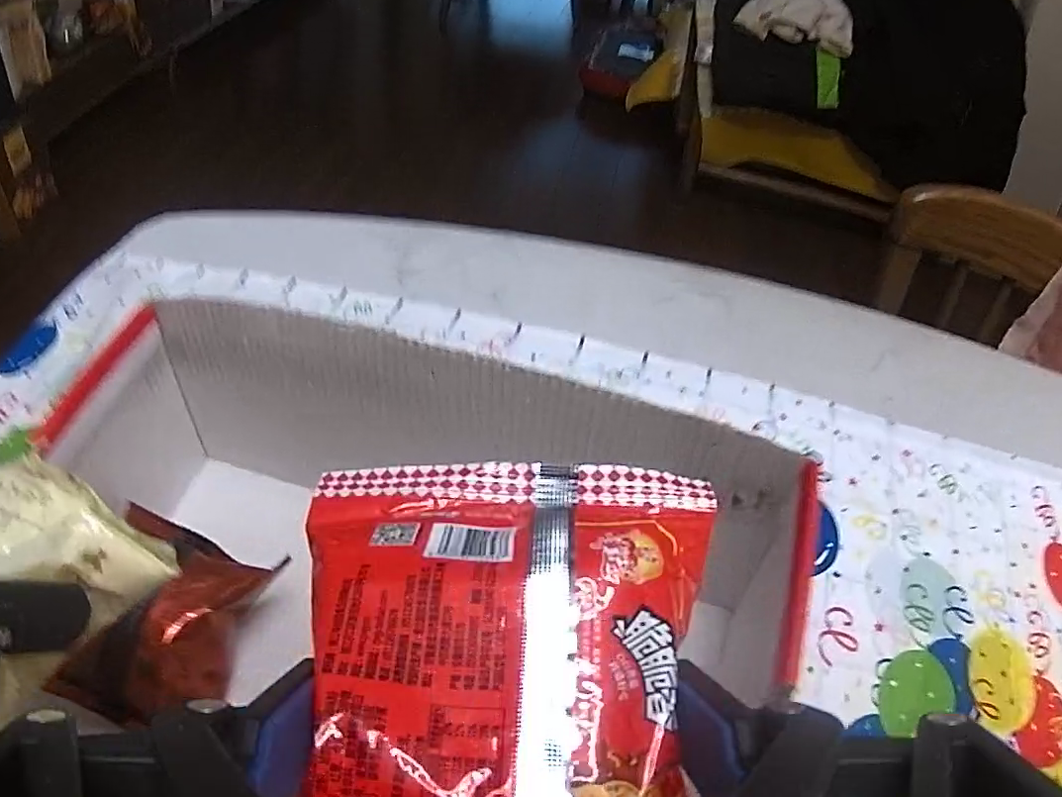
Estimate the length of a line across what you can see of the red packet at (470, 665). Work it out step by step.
True span ~ 6.8 cm
Opposite edges: (316, 658), (675, 676)
Span in the image = sqrt((675 - 316)**2 + (676 - 658)**2) = 359 px
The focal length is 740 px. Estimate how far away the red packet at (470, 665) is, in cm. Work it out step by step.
Depth = focal length * true span / span in the image = 740 * 6.8 / 359 = 14.0 cm
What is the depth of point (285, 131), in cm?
209.5
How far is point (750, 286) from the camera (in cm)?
46.7
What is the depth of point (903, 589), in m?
0.33
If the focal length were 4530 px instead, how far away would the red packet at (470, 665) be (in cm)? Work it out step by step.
Depth = focal length * true span / span in the image = 4530 * 6.8 / 359 = 85.8 cm
